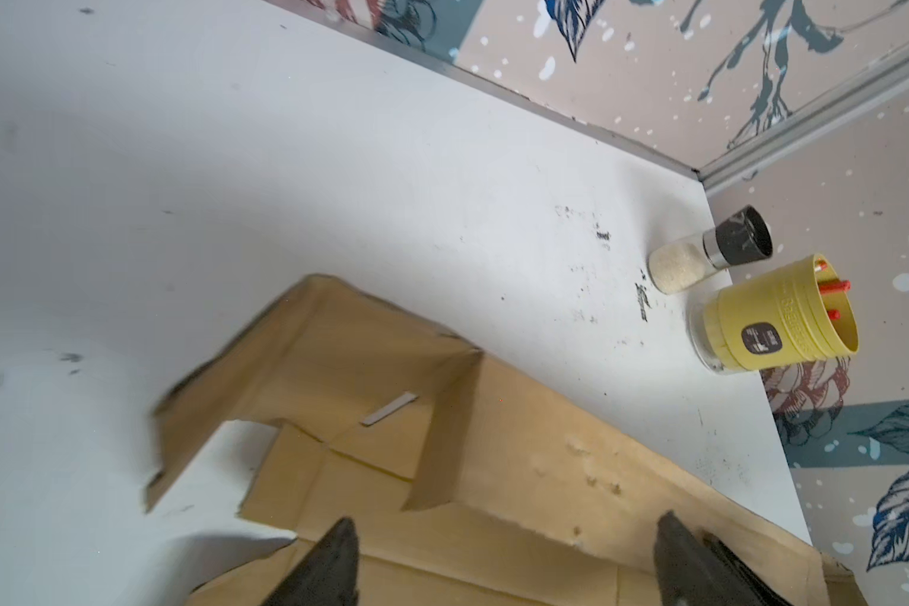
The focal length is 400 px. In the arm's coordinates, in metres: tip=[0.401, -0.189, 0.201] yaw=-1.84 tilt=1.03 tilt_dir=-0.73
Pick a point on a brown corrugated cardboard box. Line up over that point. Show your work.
Brown corrugated cardboard box: at (457, 577)
Spot straight below the gripper: (307, 512)
Gap right in the image ≈ 0.103 m
Gap up in the image ≈ -0.041 m
Image right, in the arm's axes = (cos(yaw), sin(yaw)) = (cos(-1.84), sin(-1.84)) = (-0.266, -0.964)
Image up, in the arm's axes = (-sin(yaw), cos(yaw)) = (0.964, -0.266)
Move = gap right × image right + gap up × image up = 0.103 × (-0.266, -0.964) + (-0.041) × (0.964, -0.266) = (-0.067, -0.088) m
Target = tip + move = (0.401, -0.189) + (-0.067, -0.088) = (0.334, -0.277) m
Distance to move = √((-0.067)² + (-0.088)²) = 0.111 m
Lined up before the move (within 0.02 m)? 0.111 ≥ 0.02, so no
